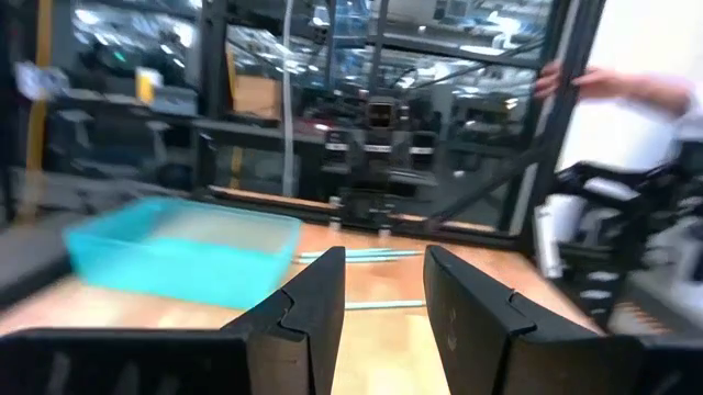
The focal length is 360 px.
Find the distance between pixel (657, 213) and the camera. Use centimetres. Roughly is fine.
75 cm

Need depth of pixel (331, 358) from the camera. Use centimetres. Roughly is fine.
8 cm

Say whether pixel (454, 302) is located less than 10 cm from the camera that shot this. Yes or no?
yes

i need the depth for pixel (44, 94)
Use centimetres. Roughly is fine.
202 cm

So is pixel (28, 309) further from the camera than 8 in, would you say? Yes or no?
yes

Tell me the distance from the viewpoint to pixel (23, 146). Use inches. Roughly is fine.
99 in

